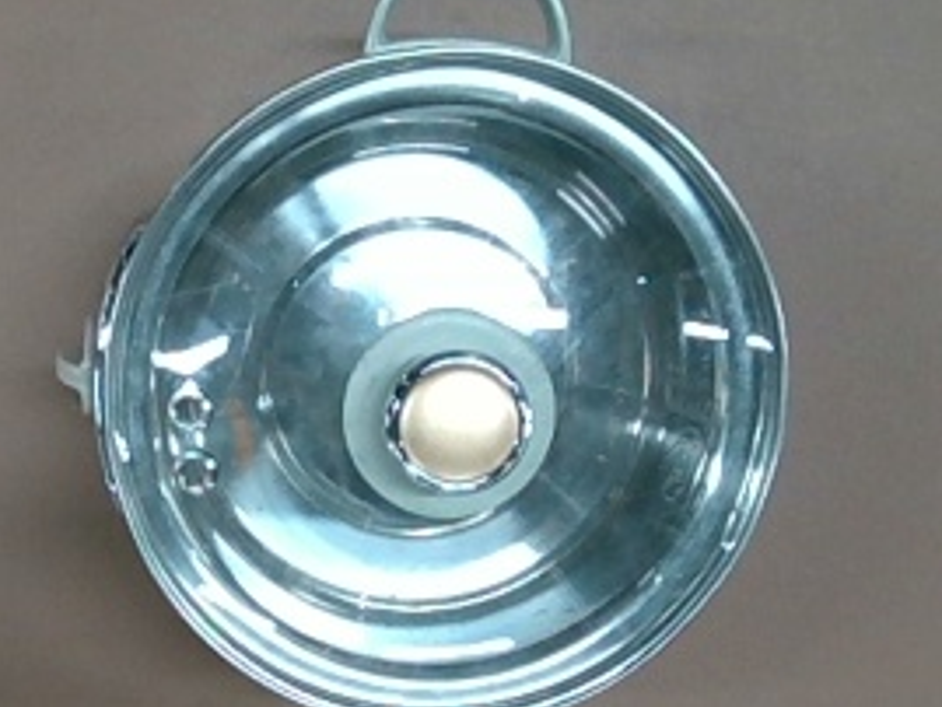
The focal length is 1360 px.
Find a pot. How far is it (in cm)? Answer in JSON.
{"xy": [432, 369], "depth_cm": 43.0}
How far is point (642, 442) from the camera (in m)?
0.526
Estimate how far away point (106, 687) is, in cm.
63.8
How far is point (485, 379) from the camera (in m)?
0.428
